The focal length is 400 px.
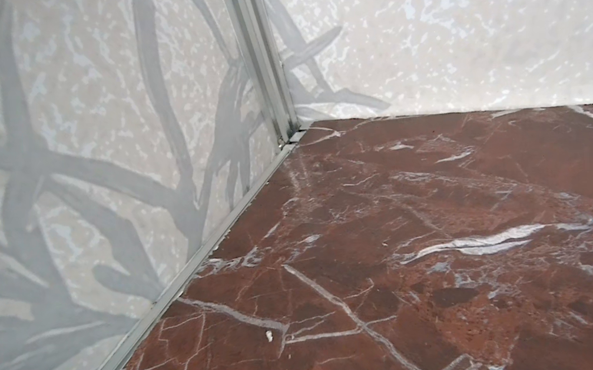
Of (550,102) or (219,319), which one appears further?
(550,102)

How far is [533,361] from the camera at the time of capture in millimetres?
193

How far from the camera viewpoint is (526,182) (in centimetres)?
30.5

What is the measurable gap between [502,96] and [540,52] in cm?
5.3

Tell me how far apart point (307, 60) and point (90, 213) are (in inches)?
11.90

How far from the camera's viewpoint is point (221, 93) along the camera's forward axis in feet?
1.60

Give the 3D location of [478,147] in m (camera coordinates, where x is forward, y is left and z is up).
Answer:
(0.362, -0.169, 0.032)

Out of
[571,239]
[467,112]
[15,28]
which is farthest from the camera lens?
[467,112]

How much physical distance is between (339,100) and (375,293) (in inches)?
12.31

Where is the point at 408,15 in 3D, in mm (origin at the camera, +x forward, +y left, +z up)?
(434, -121, 168)

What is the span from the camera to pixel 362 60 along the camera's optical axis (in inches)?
18.98

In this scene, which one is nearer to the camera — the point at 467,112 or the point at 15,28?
the point at 15,28

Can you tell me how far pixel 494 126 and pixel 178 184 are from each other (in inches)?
12.82

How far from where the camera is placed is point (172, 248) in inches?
16.74

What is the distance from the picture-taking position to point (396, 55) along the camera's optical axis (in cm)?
46.2

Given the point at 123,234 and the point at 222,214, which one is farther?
the point at 222,214

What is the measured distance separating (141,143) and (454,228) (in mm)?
295

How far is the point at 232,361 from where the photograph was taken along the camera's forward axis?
254 mm

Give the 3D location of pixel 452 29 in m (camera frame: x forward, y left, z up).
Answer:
(0.421, -0.165, 0.151)

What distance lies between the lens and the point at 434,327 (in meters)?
0.23

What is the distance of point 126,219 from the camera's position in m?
0.38

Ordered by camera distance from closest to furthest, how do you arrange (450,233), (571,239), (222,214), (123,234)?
(571,239), (450,233), (123,234), (222,214)

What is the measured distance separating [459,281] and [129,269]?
11.65 inches
